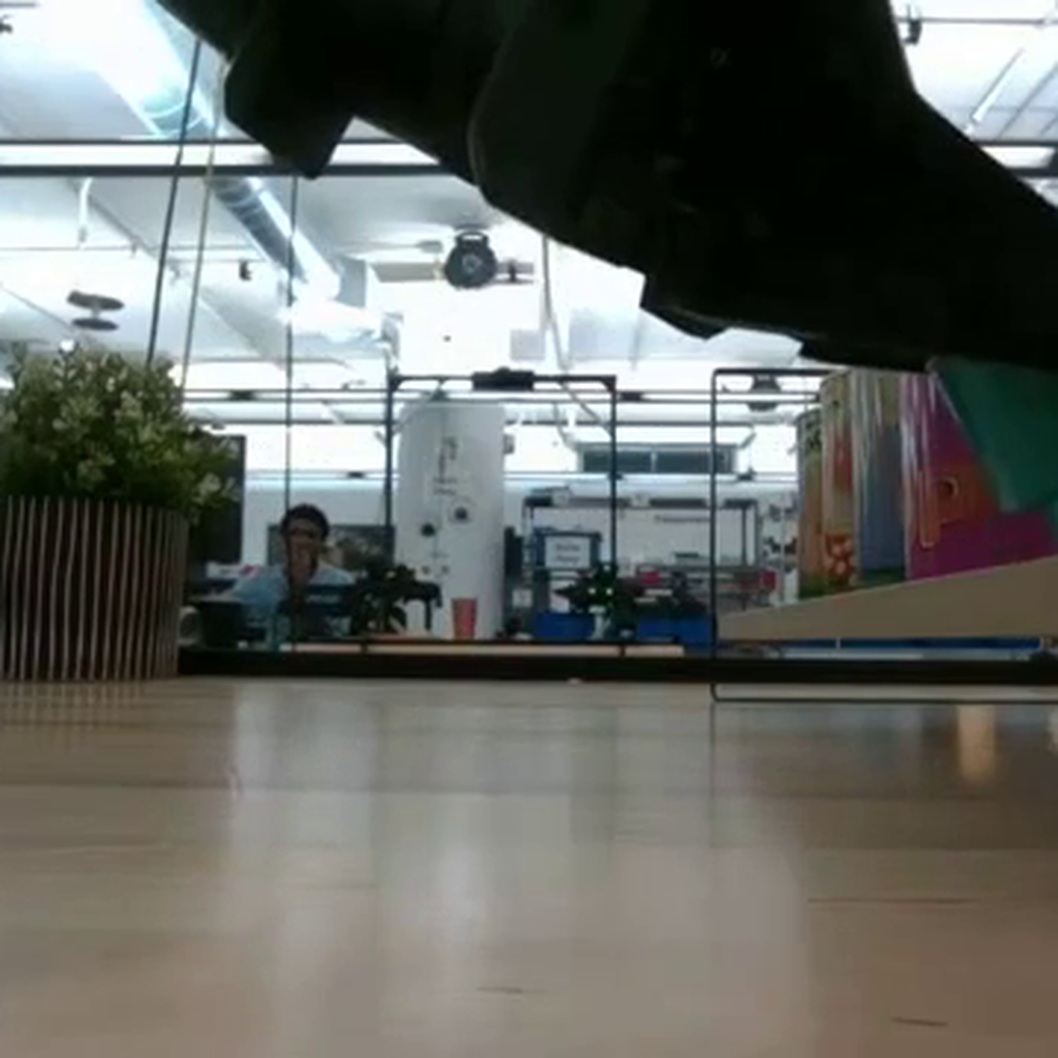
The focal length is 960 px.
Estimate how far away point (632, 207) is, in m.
0.196
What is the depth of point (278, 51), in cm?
23.4
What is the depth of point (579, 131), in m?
0.125
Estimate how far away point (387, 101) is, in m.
0.226
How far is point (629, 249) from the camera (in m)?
0.149
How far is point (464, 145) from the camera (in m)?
0.135
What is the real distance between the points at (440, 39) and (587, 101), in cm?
10.2
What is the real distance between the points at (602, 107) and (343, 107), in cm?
14.8
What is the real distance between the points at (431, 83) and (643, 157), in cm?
5.6
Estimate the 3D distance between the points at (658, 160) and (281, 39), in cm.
10.8
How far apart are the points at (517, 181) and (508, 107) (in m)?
0.010
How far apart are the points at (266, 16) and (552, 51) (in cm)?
14.2
